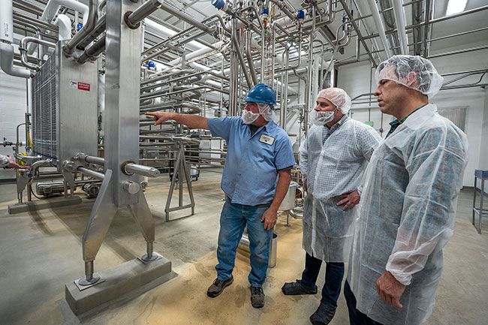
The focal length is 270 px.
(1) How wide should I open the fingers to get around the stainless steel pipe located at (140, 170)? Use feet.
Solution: Maybe 0.2 ft.
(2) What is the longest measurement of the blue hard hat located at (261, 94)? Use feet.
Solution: It's 0.7 ft long.
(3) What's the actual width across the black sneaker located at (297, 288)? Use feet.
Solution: 0.4 ft, roughly.
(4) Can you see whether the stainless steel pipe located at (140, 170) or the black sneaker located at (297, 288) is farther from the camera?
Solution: The black sneaker is farther.
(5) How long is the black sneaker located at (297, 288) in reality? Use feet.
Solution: I make the black sneaker located at (297, 288) about 1.0 ft.
